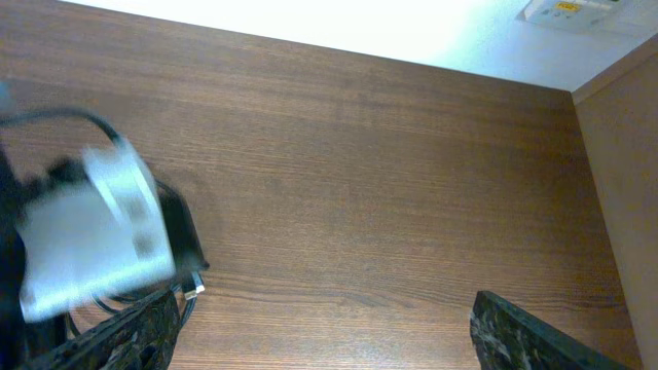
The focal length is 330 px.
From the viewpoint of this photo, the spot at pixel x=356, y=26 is 21.3 inches away.
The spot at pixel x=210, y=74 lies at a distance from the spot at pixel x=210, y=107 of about 2.4 inches.
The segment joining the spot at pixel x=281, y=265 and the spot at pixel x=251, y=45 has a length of 14.3 inches.
